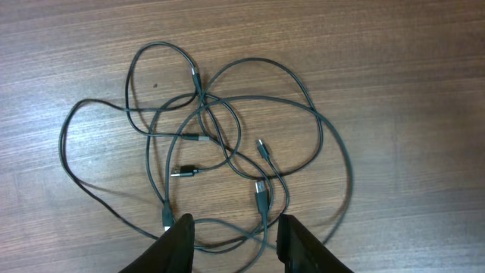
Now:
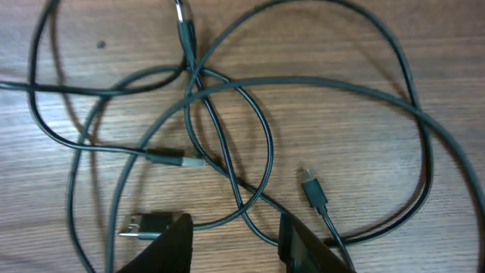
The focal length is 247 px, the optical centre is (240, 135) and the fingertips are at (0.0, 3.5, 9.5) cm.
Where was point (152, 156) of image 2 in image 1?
[185, 136]
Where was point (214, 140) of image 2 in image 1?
[213, 128]
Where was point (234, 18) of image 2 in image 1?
[219, 68]
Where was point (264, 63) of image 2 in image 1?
[235, 89]
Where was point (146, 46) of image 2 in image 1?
[177, 85]
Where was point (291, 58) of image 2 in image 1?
[248, 85]
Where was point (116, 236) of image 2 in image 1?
[169, 177]
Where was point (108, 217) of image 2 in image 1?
[164, 169]
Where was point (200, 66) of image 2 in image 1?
[204, 93]
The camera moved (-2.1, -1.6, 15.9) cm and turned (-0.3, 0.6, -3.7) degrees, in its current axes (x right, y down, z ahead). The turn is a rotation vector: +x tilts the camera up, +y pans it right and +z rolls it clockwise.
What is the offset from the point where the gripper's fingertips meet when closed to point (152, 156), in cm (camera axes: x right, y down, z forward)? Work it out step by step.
Same point in image 1: (185, 136)
Lens distortion: small
Corrected for the turn = (185, 136) rotated by (0.3, -0.6, 3.7) degrees = (182, 131)
Shift in x = 182 − 152 = 30 px
Pixels from centre = 182 − 240 = -58 px
Depth = (focal length × move right − pixels from centre × move ahead) / shift = (247 × (-2.1) − (-58) × 15.9) / 30 = (-518.7 − (-922.2)) / 30 = 403.5 / 30 = 13.4 cm
Right of the camera = (x − centre x) × depth / focal length = (152 − 240) × 13.4 / 247 = -4.8 cm
Down from the camera = (y − centre y) × depth / focal length = (156 − 135) × 13.4 / 247 = 1.1 cm
From the fingertips = (right, down, depth) − fingertips = (-4.8, 1.1, 13.4) − (0.0, 3.5, 9.5) = (-4.8, -2.4, 3.9) cm
Between the fingers? no
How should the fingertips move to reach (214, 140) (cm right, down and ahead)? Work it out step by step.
Same point in image 1: (213, 128)
Lens distortion: small
Corrected for the turn = (213, 128) rotated by (0.3, -0.6, 3.7) degrees = (211, 125)
Shift in y = 125 − 140 = -15 px
Pixels from centre = 125 − 135 = -10 px
Depth = (focal length × move down − pixels from centre × move ahead) / shift = (247 × (-1.6) − (-10) × 15.9) / (-15) = (-395.2 − (-159)) / (-15) = -236.2 / (-15) = 15.7 cm
Right of the camera = (x − centre x) × depth / focal length = (214 − 240) × 15.7 / 247 = -1.7 cm
Down from the camera = (y − centre y) × depth / focal length = (140 − 135) × 15.7 / 247 = 0.3 cm
From the fingertips = (right, down, depth) − fingertips = (-1.7, 0.3, 15.7) − (0.0, 3.5, 9.5) = (-1.7, -3.2, 6.2) cm
Between the fingers? no
